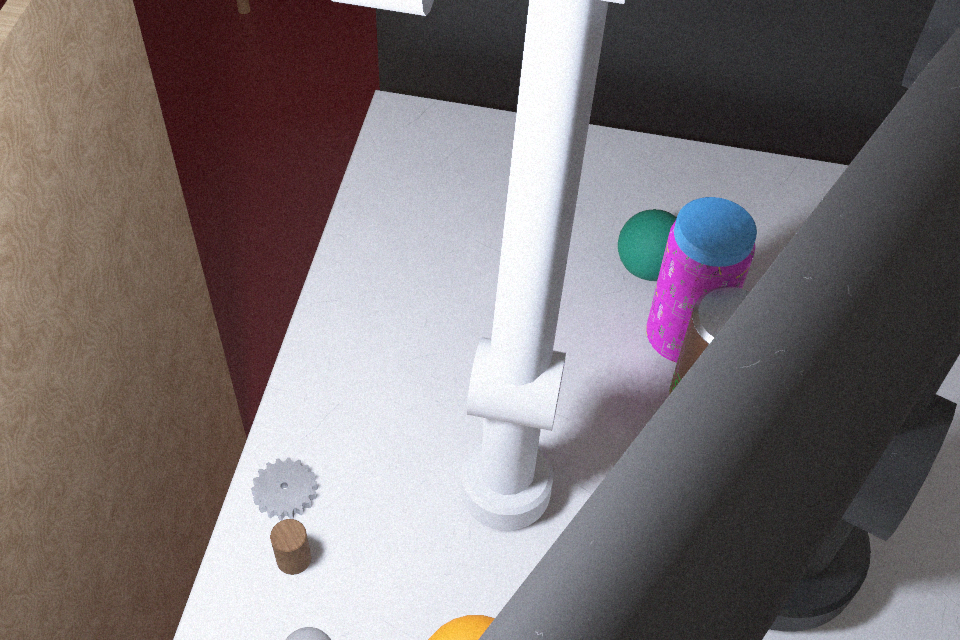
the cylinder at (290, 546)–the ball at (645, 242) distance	41.5cm.
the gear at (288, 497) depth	92.6cm.
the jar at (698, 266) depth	91.9cm.
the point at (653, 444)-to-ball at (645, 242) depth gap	61.9cm.
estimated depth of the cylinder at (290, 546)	86.4cm.
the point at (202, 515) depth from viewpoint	176.8cm.
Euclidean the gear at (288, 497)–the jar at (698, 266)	37.9cm.
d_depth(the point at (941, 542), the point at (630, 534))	54.3cm.
